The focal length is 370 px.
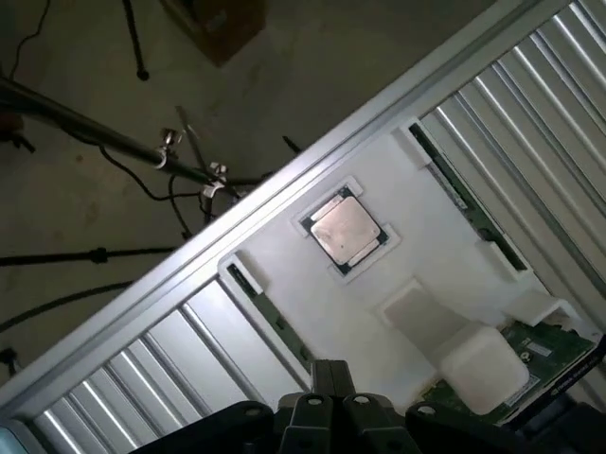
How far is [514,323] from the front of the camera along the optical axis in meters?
0.278

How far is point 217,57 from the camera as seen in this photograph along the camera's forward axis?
3.588 ft

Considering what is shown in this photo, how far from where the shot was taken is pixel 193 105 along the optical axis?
3.764 ft

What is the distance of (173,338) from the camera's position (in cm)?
30.0

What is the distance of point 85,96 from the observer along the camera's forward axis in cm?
115.5

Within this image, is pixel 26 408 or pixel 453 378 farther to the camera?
pixel 26 408

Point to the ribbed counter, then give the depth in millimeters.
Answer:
[540,113], 298 millimeters

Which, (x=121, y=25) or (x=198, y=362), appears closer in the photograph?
(x=198, y=362)

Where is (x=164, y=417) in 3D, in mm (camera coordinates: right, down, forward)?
(-112, 151, 299)

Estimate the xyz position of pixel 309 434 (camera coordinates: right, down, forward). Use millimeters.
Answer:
(2, 48, 86)

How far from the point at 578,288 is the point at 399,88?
217 mm

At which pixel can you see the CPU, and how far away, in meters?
[346,232], 0.278 meters

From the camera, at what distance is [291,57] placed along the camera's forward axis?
1.143 m

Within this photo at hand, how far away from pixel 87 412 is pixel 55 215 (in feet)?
3.526

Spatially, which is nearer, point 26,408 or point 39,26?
point 26,408

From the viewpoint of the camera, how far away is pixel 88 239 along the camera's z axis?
3.807 ft

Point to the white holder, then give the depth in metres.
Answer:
(285, 253), 0.292 metres

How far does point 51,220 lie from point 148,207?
1.035ft

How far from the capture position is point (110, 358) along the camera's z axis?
0.982 ft

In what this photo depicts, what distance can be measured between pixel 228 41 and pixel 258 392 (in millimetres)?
1040
